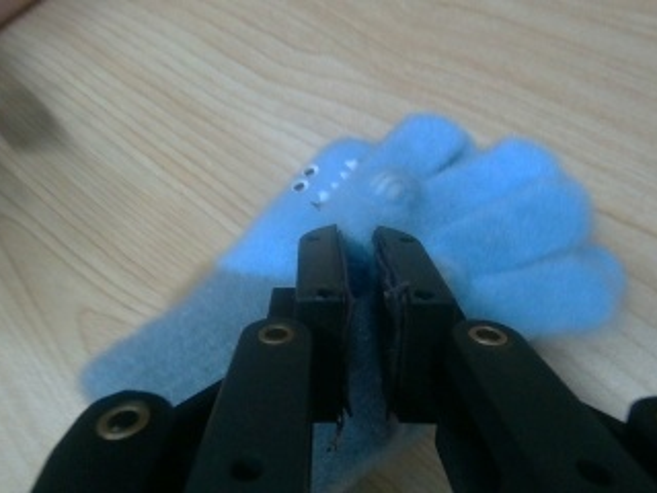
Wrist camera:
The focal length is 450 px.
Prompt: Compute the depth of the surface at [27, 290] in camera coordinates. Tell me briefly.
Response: It's roughly 0.147m from the lens.

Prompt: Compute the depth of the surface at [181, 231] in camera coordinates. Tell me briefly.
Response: It's roughly 0.150m from the lens.

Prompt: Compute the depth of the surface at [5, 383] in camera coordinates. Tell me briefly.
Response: It's roughly 0.134m from the lens.

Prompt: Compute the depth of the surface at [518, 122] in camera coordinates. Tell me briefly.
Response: It's roughly 0.154m from the lens.

